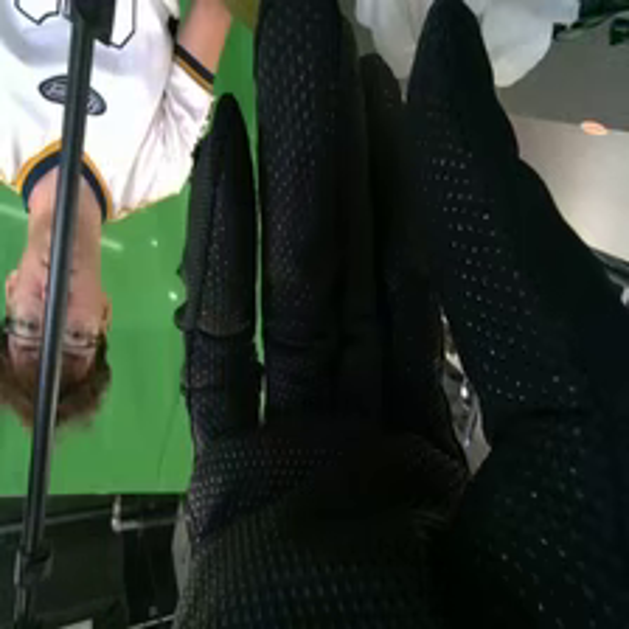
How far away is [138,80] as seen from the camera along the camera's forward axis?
0.609 m

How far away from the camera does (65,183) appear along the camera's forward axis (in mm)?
324

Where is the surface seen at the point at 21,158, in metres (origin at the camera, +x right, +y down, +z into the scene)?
(-0.540, -0.158, 0.573)

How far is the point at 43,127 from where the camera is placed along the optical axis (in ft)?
1.877

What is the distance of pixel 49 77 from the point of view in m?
0.558

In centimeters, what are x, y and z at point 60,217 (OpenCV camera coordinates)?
(-26.9, -5.6, 32.9)

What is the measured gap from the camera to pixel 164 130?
674mm

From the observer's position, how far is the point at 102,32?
315 mm

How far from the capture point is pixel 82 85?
314 mm

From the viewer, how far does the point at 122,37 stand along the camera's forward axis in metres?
0.584

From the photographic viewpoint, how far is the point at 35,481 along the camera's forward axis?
362mm
